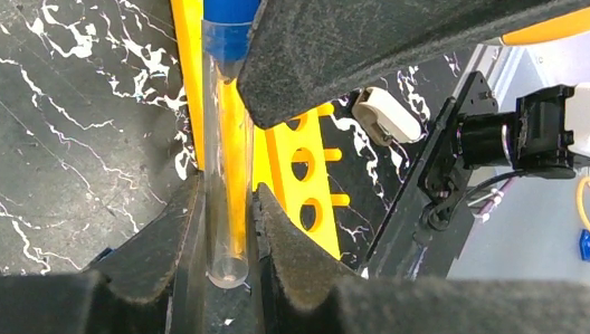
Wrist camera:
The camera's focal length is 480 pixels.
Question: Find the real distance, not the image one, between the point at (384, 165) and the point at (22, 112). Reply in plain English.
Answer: Around 35.1cm, point to point.

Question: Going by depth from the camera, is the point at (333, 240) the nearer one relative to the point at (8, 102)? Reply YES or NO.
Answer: NO

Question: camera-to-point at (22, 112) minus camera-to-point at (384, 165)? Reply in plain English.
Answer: Roughly -24.2cm.

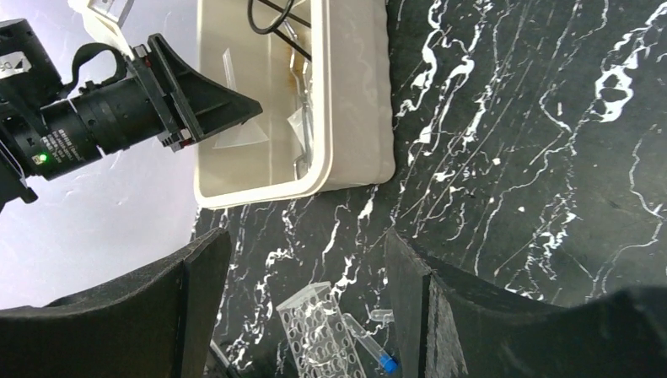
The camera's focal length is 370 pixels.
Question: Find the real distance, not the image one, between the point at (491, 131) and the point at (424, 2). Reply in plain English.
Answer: Around 16.9cm, point to point.

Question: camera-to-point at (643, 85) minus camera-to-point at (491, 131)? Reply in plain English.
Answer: Roughly -7.2cm.

